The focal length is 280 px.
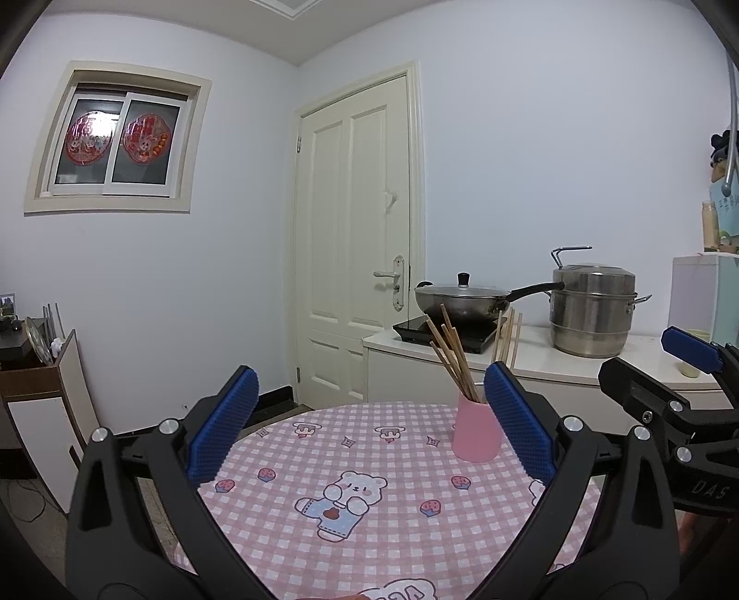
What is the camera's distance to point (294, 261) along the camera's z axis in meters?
1.771

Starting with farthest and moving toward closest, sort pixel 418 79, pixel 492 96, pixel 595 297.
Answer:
pixel 418 79
pixel 492 96
pixel 595 297

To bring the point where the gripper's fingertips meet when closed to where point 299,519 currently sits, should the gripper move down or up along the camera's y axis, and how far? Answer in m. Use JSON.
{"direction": "down", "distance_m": 0.245}

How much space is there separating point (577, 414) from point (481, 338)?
1.064ft

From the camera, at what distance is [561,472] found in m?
0.047

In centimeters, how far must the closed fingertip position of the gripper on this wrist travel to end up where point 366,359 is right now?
72.4

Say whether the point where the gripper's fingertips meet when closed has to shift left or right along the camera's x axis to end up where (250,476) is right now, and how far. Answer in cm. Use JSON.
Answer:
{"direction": "left", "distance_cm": 17.2}

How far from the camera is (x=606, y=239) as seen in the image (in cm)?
77.0

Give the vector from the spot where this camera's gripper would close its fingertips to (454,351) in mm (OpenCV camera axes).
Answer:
(107, 52, 225)

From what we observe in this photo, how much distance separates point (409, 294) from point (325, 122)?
3.883 feet

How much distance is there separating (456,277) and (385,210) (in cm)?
47.1

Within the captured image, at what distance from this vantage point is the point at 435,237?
119.8 centimetres

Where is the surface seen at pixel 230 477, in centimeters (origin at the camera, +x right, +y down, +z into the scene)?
(-20.0, 27.3, 29.8)

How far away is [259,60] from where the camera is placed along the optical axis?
1442 mm

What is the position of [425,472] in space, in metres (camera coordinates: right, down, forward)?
(0.077, 0.273, 0.345)

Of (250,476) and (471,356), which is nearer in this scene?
(250,476)

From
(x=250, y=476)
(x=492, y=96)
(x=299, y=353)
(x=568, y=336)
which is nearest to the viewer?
(x=250, y=476)

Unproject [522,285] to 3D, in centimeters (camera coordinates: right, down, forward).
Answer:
(57.3, 0.2, 98.6)

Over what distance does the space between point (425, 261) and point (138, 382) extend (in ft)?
5.249

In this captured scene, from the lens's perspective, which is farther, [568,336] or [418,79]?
[418,79]

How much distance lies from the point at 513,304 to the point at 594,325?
1.504 ft

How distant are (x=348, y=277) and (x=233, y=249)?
2.322 feet

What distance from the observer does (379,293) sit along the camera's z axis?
4.579 feet

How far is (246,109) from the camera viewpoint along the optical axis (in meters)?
1.462

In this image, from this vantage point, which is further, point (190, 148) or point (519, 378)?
point (190, 148)

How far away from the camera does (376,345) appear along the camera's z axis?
0.802m

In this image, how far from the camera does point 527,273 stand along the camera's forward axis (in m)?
0.971
